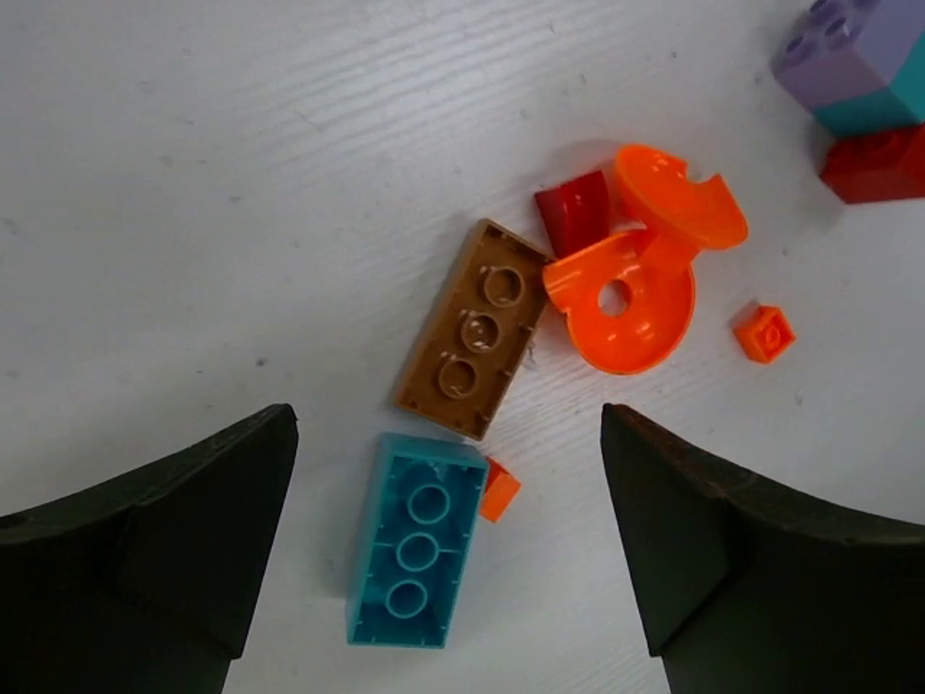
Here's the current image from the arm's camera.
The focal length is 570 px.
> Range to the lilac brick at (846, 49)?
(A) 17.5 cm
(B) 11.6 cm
A
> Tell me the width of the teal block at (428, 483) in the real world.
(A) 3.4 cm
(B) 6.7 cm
A
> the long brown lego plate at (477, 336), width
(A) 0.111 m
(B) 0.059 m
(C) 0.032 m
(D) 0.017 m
C
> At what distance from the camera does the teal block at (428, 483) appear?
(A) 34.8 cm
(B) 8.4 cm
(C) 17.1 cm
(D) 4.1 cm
C
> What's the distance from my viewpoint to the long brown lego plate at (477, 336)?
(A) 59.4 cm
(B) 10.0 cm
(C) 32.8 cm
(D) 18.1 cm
D
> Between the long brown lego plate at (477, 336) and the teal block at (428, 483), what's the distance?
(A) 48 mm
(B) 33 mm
A
